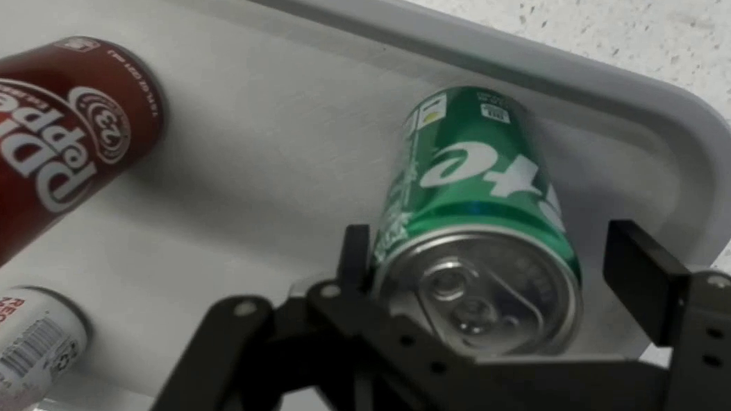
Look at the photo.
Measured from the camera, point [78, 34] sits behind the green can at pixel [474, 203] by 8.7 cm.
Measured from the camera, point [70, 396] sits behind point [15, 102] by 15.9 cm.
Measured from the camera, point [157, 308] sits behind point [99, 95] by 9.5 cm.
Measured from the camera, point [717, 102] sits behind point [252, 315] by 7.9 cm.
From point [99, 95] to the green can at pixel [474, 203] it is 14.3 cm.
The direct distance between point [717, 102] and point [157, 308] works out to 28.3 cm.
